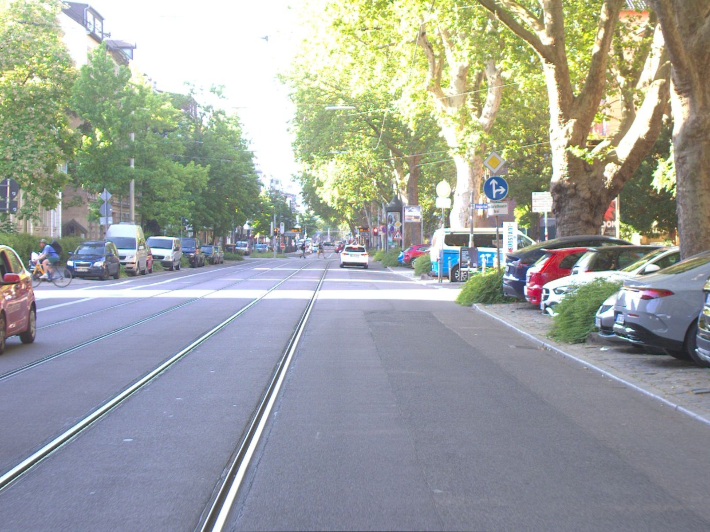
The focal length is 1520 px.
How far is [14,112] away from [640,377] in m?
55.6

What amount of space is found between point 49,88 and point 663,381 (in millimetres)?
56431

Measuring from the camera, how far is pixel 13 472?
10.1 m

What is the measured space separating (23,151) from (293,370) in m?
51.2

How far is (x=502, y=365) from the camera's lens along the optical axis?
1970cm

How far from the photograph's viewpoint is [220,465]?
34.2ft

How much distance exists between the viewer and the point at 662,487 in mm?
9926

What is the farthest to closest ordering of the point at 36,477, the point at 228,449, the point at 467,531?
the point at 228,449, the point at 36,477, the point at 467,531

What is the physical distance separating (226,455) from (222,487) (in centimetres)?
143

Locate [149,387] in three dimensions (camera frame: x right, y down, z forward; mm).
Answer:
(-2166, 1270, 16035)

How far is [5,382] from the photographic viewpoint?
16.5 meters

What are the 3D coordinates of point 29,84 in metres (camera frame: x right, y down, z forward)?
(-15.18, -8.43, 70.76)

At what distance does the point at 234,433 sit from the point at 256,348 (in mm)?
9652

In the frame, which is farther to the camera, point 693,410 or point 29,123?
point 29,123

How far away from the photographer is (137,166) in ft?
222

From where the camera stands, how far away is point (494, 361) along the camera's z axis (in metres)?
20.4

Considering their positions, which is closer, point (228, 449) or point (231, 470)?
point (231, 470)

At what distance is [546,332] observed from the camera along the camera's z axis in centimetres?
2651

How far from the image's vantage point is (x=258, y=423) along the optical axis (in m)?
12.9

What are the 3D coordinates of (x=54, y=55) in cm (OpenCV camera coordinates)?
(-1372, -956, 6938)

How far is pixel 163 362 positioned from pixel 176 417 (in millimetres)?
5922

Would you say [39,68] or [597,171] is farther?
[39,68]

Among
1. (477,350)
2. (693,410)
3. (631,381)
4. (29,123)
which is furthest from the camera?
(29,123)
